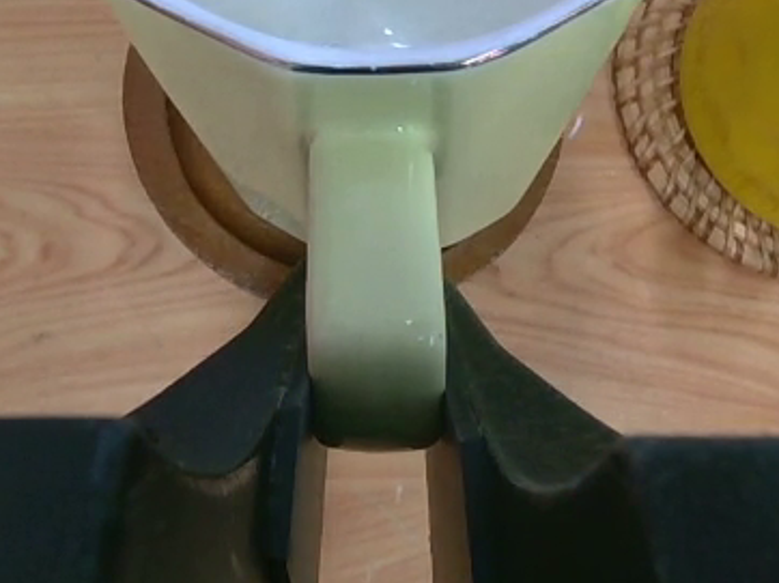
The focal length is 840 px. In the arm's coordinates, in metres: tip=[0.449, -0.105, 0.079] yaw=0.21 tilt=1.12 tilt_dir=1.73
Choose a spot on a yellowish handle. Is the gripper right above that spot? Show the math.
Yellowish handle: pixel (377, 297)
Going straight down, the gripper lands at: (379, 290)
Error right in the image ≈ -0.004 m
Error up in the image ≈ -0.006 m
Image right, in the arm's axes = (cos(yaw), sin(yaw)) = (cos(0.21), sin(0.21)) = (0.978, 0.208)
Image up, in the arm's axes = (-sin(yaw), cos(yaw)) = (-0.208, 0.978)
Move = error right * image right + error up * image up = -0.004 * (0.978, 0.208) + (-0.006) * (-0.208, 0.978) = (-0.003, -0.007) m
New position = tip + move = (0.449, -0.105) + (-0.003, -0.007) = (0.446, -0.112) m
Length of the move = sqrt((-0.003)^2 + (-0.007)^2) = 0.008 m
Lined up (within 0.02 m)? 0.008 < 0.02, so yes
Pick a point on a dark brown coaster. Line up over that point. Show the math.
Dark brown coaster: pixel (205, 211)
Going straight down, the gripper lands at: (379, 290)
Error right in the image ≈ -0.039 m
Error up in the image ≈ 0.025 m
Image right, in the arm's axes = (cos(yaw), sin(yaw)) = (cos(0.21), sin(0.21)) = (0.978, 0.208)
Image up, in the arm's axes = (-sin(yaw), cos(yaw)) = (-0.208, 0.978)
Move = error right * image right + error up * image up = -0.039 * (0.978, 0.208) + 0.025 * (-0.208, 0.978) = (-0.043, 0.016) m
New position = tip + move = (0.449, -0.105) + (-0.043, 0.016) = (0.406, -0.089) m
Length of the move = sqrt((-0.043)^2 + 0.016^2) = 0.046 m
Lined up before moving (within 0.02 m)? 0.046 >= 0.02, so no
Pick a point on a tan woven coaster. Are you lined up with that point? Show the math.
Tan woven coaster: pixel (644, 69)
Going straight down, the gripper lands at: (379, 290)
Error right in the image ≈ 0.075 m
Error up in the image ≈ 0.068 m
Image right, in the arm's axes = (cos(yaw), sin(yaw)) = (cos(0.21), sin(0.21)) = (0.978, 0.208)
Image up, in the arm's axes = (-sin(yaw), cos(yaw)) = (-0.208, 0.978)
Move = error right * image right + error up * image up = 0.075 * (0.978, 0.208) + 0.068 * (-0.208, 0.978) = (0.059, 0.082) m
New position = tip + move = (0.449, -0.105) + (0.059, 0.082) = (0.508, -0.023) m
Length of the move = sqrt(0.059^2 + 0.082^2) = 0.101 m
Lined up (within 0.02 m)? 0.101 >= 0.02, so no
